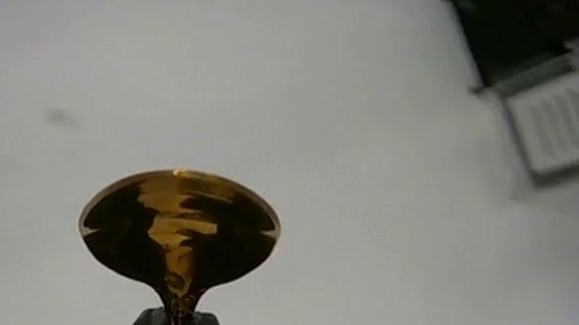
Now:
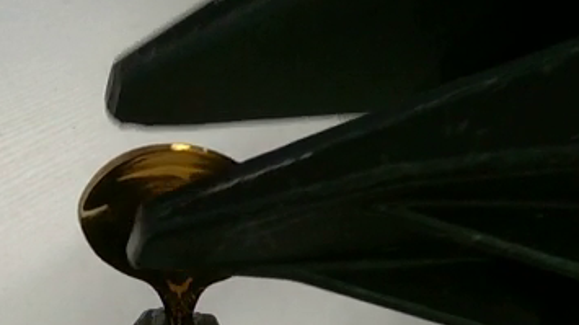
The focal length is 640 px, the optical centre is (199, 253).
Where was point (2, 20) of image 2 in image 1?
[249, 87]
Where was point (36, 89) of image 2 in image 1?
[269, 141]
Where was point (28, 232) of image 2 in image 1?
hidden
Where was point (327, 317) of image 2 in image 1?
out of view
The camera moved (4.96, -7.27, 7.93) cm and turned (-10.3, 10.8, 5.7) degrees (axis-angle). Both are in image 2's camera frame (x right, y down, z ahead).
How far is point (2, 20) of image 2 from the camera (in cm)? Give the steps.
Match in image 1: (249, 87)
Lens distortion: small
Corrected for the turn = (249, 87) rotated by (10.3, -10.8, -5.7) degrees = (103, -43)
Disparity in x = 103 - 2 = 101 px
Pixels from centre = 103 - 199 = -96 px
Depth = (focal length * move right - pixels from centre * move ahead) / disparity = (640 * 4.96 - (-96) * 7.93) / 101 = (3174.4 - (-761.28)) / 101 = 3935.68 / 101 = 39.0 cm
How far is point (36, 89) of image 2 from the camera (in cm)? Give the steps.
Match in image 1: (269, 141)
Lens distortion: small
Corrected for the turn = (269, 141) rotated by (10.3, -10.8, -5.7) degrees = (130, 17)
Disparity in x = 130 - 36 = 94 px
Pixels from centre = 130 - 199 = -69 px
Depth = (focal length * move right - pixels from centre * move ahead) / disparity = (640 * 4.96 - (-69) * 7.93) / 94 = (3174.4 - (-547.17)) / 94 = 3721.57 / 94 = 39.6 cm
